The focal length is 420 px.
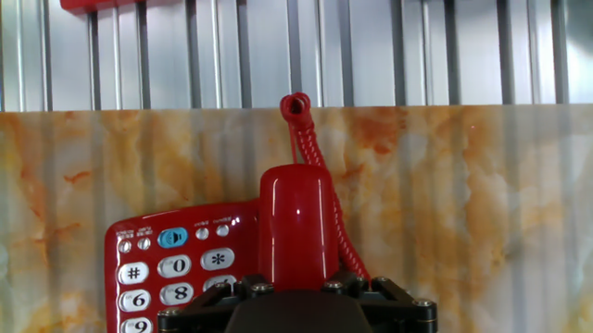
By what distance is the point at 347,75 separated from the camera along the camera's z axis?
0.328 meters

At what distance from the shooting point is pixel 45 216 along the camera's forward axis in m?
0.335

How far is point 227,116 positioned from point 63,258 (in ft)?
0.569

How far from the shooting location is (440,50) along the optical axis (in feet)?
1.064

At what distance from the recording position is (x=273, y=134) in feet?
1.078

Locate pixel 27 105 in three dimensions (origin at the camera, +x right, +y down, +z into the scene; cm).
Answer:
(-22.0, -5.4, 33.8)

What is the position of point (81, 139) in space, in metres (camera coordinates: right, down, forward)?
(-0.174, -0.027, 0.335)

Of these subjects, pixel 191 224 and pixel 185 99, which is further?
pixel 185 99

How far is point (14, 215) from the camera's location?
0.336 metres

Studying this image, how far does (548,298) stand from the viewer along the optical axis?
31.9 centimetres

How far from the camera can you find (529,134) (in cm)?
31.9

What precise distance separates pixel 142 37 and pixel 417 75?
0.721 feet

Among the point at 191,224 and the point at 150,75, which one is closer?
the point at 191,224

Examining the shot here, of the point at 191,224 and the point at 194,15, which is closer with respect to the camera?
the point at 191,224

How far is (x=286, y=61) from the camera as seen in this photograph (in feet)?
1.084

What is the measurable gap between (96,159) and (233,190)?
0.112m

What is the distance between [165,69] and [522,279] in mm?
322

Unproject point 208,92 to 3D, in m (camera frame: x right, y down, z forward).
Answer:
(-0.073, -0.063, 0.333)

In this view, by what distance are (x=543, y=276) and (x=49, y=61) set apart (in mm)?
422

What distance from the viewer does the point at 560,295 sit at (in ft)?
1.045

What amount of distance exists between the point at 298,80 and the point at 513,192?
186mm
